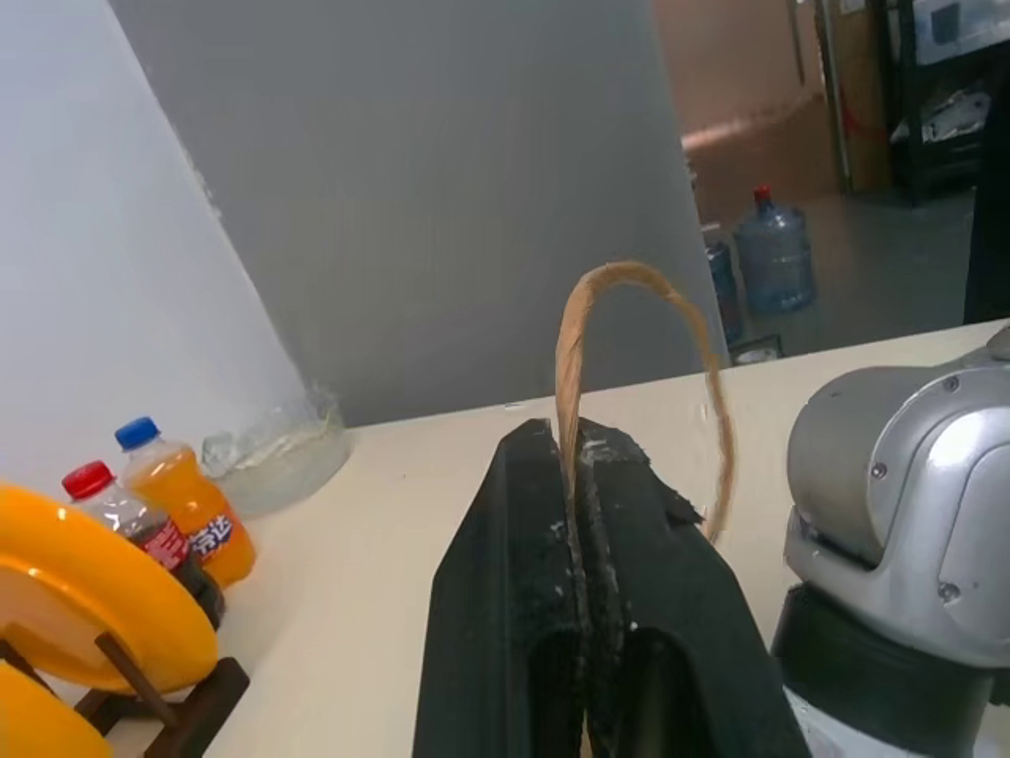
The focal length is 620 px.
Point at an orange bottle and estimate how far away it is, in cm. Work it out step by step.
Position in the image: (163, 472)
Opposite edges: (121, 428), (251, 566)
Size in pixels = sqrt((251 - 121)**2 + (566 - 428)**2) = 190 px
Real size ~ 15.6 cm
Depth = focal length * real size / size in pixels = 620 * 15.6 / 190 = 50.9 cm
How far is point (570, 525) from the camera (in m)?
0.070
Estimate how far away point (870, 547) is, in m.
0.159
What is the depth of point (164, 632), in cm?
33.4
